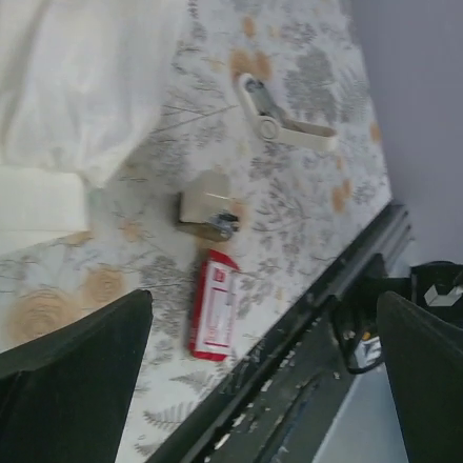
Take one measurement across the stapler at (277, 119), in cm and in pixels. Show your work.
Actual size: about 9.7 cm
Edge pixels: (238, 93), (323, 151)
Size in pixels = sqrt((323 - 238)^2 + (151 - 93)^2) = 103 px
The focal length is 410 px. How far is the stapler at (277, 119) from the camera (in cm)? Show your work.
Distance from the camera = focal length * actual size / size in pixels = 410 * 9.7 / 103 = 38.6 cm
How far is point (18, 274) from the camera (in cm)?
21.2
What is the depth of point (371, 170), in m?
0.673
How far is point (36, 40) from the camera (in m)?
0.193
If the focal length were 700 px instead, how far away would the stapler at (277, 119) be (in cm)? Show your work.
Distance from the camera = focal length * actual size / size in pixels = 700 * 9.7 / 103 = 65.9 cm
